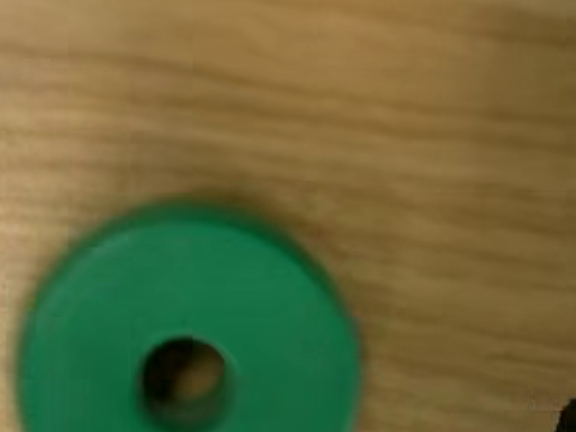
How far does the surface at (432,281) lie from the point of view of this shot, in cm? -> Depth: 14.7 cm.
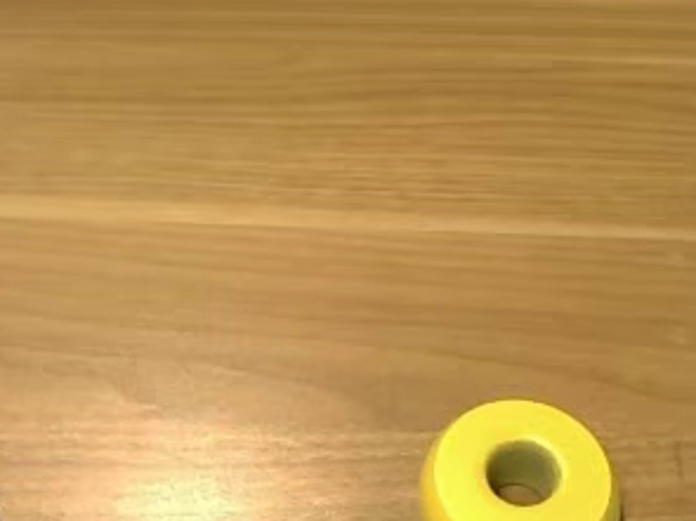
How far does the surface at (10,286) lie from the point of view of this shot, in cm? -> Depth: 29.7 cm.
